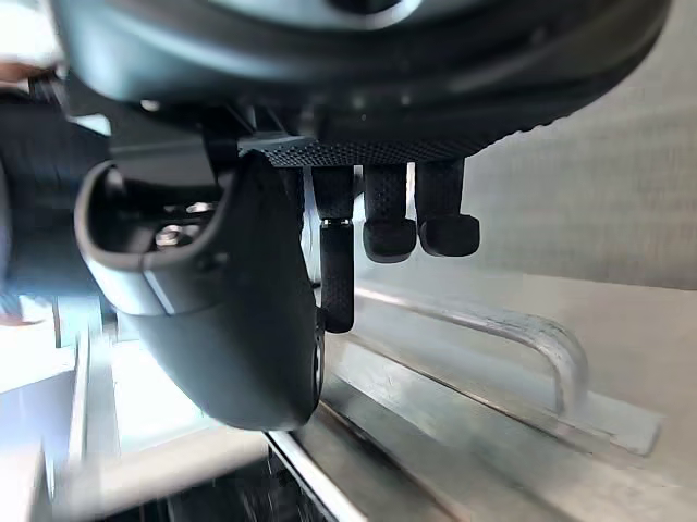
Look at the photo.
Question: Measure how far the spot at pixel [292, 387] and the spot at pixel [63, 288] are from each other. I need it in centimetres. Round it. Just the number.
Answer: 11

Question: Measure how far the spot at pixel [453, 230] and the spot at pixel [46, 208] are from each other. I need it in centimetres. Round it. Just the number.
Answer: 15

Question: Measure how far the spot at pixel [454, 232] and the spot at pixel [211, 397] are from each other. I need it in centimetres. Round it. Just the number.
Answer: 11

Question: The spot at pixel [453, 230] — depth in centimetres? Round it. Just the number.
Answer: 13

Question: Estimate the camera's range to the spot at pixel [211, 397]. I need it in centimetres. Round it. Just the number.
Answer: 6

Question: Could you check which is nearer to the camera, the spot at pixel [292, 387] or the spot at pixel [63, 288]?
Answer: spot at pixel [292, 387]

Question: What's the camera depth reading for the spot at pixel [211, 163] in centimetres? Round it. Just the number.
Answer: 5

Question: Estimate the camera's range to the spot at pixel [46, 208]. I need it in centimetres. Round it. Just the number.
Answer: 12

